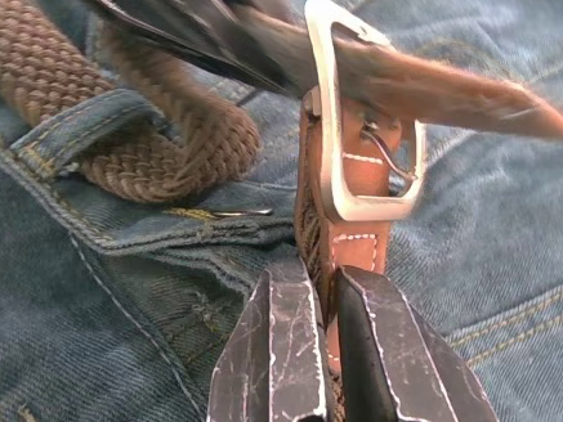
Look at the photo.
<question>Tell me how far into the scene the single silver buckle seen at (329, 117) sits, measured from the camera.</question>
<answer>9.3 centimeters</answer>
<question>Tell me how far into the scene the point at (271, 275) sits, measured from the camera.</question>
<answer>8.8 centimeters</answer>
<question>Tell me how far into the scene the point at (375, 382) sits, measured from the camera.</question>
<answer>6.5 centimeters</answer>
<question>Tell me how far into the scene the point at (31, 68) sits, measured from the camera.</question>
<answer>14.3 centimeters</answer>
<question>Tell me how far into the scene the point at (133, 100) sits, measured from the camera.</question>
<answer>14.3 centimeters</answer>
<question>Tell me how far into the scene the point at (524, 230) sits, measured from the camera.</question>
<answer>17.5 centimeters</answer>
